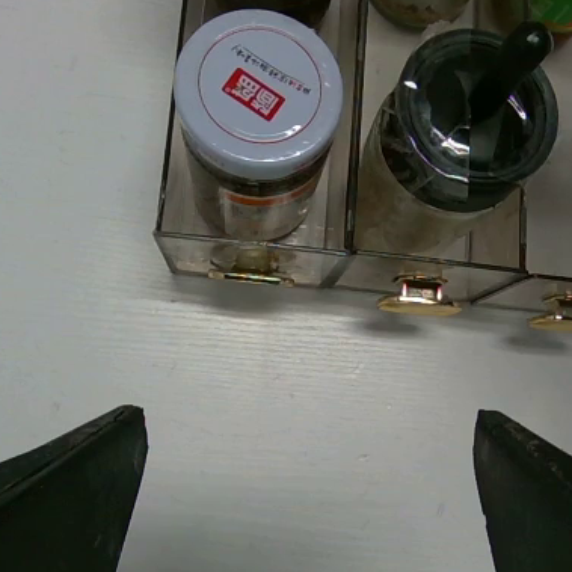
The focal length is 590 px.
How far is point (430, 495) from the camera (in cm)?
30.8
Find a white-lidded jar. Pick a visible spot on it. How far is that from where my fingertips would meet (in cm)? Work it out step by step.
Where the fingertips would meet: pixel (306, 421), depth ≈ 14.9 cm
White-lidded jar: pixel (257, 77), depth ≈ 21.2 cm
Ahead = object depth − fingertip depth = 21.2 − 14.9 = 6.3 cm
Right of the fingertips ≈ -2.0 cm
Down from the fingertips ≈ -11.6 cm
Total distance = √(ahead² + right² + down²) = √(6.3² + (-2.0)² + (-11.6)²) = 13.4 cm
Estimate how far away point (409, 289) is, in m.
0.276
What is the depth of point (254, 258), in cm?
25.5
